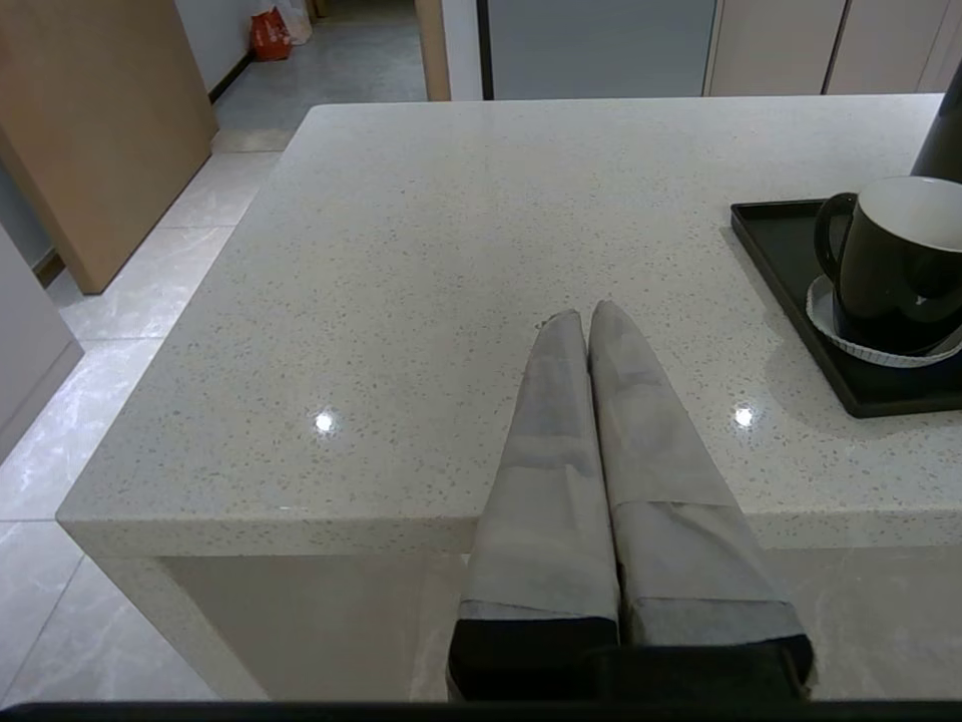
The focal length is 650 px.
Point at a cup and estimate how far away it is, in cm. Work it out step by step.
Location: (932, 232)
Endpoints: (843, 337), (949, 182)
Size in the image = √((949 − 843)² + (337 − 182)²) = 188 px
True size ≈ 11.5 cm
Distance from the camera = focal length × true size / size in the image = 650 × 11.5 / 188 = 39.8 cm
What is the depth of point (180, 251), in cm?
186.3
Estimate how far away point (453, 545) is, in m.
0.351
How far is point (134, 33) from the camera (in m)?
1.911
